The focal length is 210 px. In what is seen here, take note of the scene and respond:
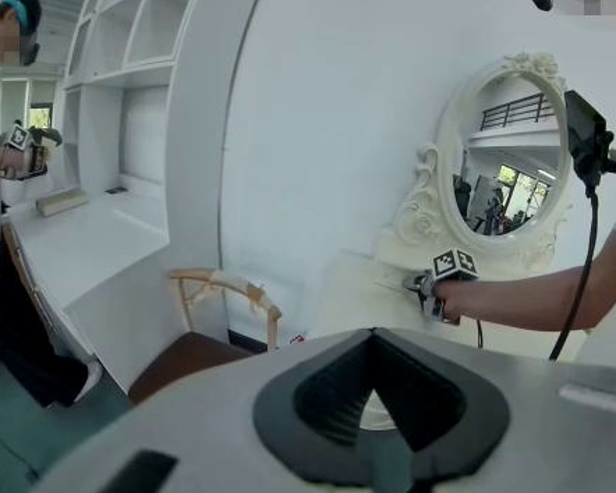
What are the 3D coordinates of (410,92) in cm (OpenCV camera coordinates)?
(30.0, -49.6, 51.2)

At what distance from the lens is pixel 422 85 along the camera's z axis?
0.488m

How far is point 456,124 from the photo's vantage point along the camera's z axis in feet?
1.481

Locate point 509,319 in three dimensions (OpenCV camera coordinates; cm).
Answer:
(33.5, 13.8, 24.7)

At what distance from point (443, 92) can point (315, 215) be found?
2.036 feet

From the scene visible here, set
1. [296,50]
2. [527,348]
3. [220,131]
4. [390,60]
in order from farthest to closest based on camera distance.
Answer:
[220,131] → [296,50] → [390,60] → [527,348]

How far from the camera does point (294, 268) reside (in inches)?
35.74

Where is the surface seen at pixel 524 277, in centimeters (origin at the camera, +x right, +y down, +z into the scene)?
(86.1, 15.1, 56.3)

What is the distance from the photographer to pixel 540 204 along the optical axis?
1.602ft

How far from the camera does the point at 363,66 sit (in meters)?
0.529

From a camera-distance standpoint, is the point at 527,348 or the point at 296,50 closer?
the point at 527,348

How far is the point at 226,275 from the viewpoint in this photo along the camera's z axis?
2.395ft

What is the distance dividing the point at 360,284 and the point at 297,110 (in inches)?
24.63

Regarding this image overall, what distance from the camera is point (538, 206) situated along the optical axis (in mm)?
494

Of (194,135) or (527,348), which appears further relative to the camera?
(194,135)

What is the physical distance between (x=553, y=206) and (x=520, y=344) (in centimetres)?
55.8

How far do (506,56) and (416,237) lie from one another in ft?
2.336

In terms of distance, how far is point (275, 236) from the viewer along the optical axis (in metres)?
0.875

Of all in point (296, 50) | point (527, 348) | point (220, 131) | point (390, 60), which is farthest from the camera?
point (220, 131)

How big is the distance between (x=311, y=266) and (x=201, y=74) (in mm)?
813

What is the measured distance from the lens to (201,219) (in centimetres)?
84.7

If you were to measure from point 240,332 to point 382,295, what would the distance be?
102.6 cm
